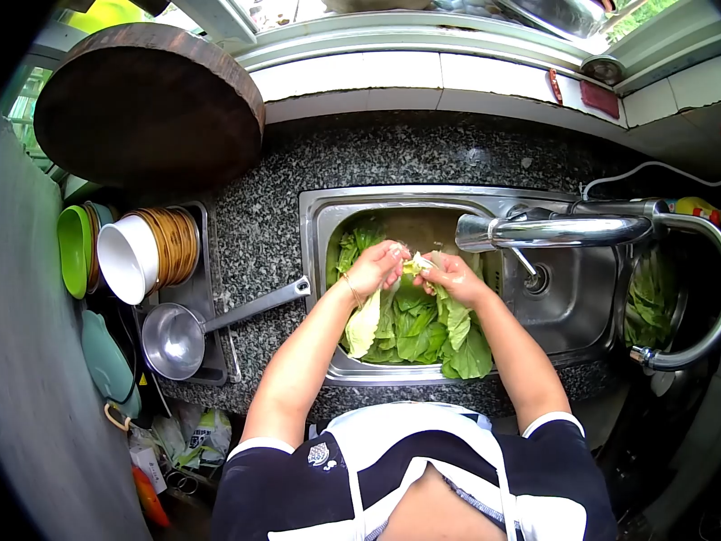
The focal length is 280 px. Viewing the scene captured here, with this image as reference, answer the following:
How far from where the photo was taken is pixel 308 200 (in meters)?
0.48

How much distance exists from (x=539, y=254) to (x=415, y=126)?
57.4 centimetres

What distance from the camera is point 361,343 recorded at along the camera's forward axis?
40.5 cm

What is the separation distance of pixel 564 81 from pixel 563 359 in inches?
22.23

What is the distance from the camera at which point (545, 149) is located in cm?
40.3

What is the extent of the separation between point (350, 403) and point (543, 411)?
0.37 m

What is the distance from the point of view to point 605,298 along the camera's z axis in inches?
18.41

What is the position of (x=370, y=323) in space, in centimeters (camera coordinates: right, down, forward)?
(1.4, 7.9, 40.9)

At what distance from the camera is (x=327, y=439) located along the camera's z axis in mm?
255

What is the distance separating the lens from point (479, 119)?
374mm

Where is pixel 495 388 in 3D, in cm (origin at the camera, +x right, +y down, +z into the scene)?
(27.1, 24.2, 48.4)

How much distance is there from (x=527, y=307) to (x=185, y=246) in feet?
2.62

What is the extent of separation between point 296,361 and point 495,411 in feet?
1.43

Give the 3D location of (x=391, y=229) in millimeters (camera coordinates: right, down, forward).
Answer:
(63, -87, 575)

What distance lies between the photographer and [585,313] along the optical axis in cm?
52.7

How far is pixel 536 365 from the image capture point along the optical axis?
0.32m

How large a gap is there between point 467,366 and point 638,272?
43.4 centimetres

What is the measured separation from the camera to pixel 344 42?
27.8 cm
